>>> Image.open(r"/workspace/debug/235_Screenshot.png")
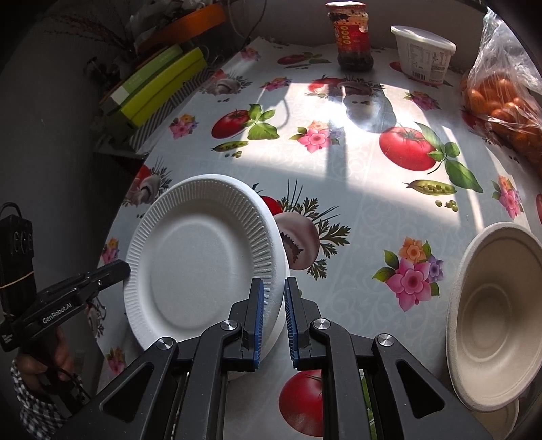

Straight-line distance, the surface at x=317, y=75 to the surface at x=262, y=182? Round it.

25 cm

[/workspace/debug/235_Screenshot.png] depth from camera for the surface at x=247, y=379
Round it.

14 cm

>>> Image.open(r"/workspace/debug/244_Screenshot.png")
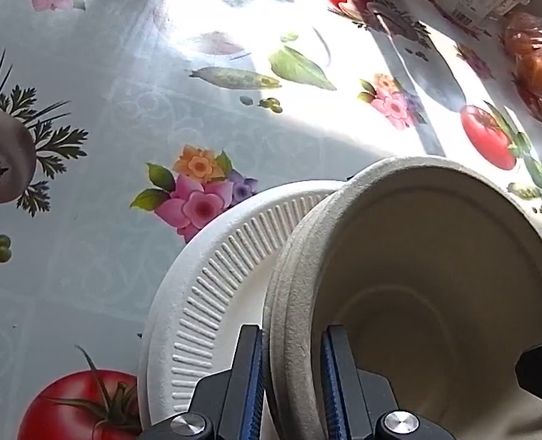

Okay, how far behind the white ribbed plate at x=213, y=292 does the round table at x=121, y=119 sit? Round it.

5 cm

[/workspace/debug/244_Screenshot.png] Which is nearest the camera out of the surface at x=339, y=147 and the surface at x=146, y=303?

the surface at x=146, y=303

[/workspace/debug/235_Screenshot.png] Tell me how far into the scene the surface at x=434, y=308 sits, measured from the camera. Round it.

11 cm

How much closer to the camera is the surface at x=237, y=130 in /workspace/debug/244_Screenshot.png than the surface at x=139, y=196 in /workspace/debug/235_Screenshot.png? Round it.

6 cm

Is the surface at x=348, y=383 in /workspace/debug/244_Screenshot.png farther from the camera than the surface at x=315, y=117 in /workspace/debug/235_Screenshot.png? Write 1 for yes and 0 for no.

0

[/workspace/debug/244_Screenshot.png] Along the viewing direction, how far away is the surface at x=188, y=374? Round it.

13 cm

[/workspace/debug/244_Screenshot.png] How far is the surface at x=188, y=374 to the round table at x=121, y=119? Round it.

13 cm

